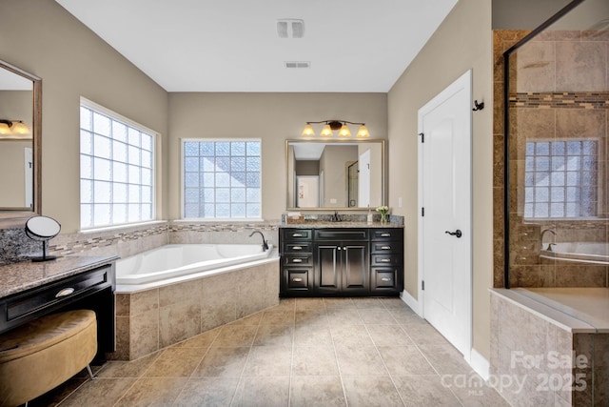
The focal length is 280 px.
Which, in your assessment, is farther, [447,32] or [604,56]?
[447,32]

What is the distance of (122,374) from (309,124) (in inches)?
127

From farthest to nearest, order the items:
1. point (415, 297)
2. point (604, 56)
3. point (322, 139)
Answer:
point (322, 139), point (415, 297), point (604, 56)

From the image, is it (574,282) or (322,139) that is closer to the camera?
(574,282)

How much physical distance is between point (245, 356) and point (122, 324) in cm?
94

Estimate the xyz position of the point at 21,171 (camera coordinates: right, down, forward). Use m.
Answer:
(-1.90, -0.22, 1.89)

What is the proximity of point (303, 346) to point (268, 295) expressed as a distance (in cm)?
92

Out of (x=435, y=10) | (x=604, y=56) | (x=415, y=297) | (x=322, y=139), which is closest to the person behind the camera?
(x=604, y=56)

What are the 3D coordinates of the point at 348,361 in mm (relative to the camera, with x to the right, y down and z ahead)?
(326, 1164, 2080)

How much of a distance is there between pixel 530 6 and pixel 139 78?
3622mm

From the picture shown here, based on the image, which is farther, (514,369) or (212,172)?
(212,172)

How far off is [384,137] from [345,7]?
2040 millimetres

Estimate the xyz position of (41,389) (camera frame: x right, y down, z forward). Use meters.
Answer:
(-1.39, 0.98, 1.50)

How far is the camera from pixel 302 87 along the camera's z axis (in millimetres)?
3721

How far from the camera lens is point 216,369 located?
1.99 m

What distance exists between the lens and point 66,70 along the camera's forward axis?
2254 mm

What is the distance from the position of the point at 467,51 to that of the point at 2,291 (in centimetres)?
304

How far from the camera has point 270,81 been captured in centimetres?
354

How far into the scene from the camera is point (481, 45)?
186 centimetres

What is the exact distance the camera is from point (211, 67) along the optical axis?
3.17 metres

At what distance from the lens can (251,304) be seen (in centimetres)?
295

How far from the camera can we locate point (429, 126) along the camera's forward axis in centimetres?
266

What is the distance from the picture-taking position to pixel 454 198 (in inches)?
87.6
